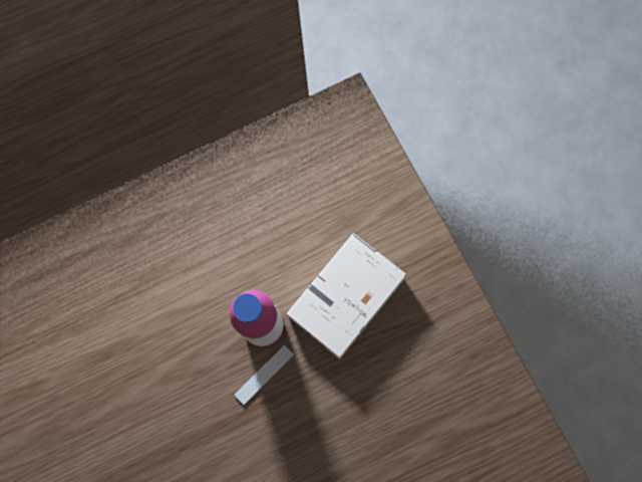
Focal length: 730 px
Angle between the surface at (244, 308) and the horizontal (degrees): 0
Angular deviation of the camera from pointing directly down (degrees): 14
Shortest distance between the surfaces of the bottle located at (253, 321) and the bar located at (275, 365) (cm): 1.0
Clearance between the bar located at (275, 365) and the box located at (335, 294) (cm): 3.0
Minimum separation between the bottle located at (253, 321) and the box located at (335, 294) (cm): 0.7
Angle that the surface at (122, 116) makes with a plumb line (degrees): 0
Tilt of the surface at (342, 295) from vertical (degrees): 90
